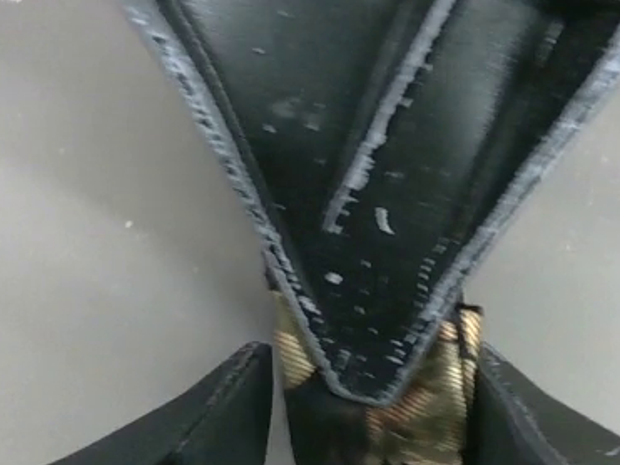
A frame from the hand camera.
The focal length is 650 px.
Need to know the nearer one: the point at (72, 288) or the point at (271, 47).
point at (271, 47)
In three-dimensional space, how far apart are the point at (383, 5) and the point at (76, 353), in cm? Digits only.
12.0
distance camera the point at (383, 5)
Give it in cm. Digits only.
8.9
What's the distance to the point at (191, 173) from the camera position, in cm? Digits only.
16.7
